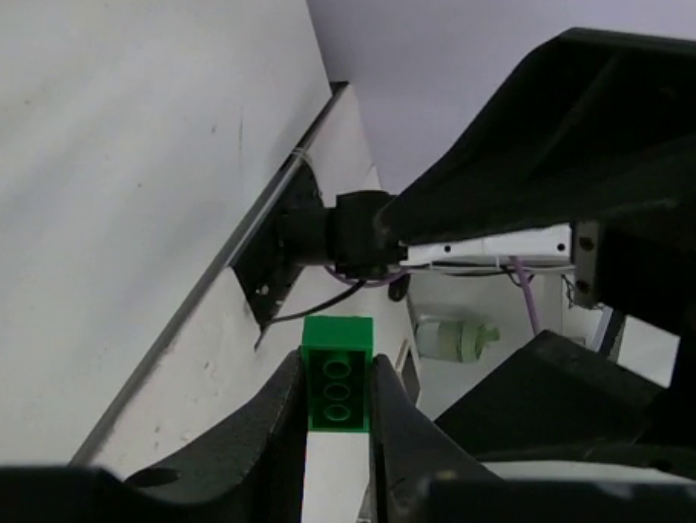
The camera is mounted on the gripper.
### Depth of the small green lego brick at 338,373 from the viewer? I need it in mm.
Estimated at 134 millimetres.

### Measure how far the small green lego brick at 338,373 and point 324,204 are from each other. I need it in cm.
My estimate is 63.5 centimetres.

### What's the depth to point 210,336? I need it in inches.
I'd estimate 21.3 inches.

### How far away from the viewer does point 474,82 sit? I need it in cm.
Approximately 78.7 centimetres.

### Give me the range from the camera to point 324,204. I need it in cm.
I'd estimate 76.1 centimetres.

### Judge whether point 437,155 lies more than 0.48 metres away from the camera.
Yes.

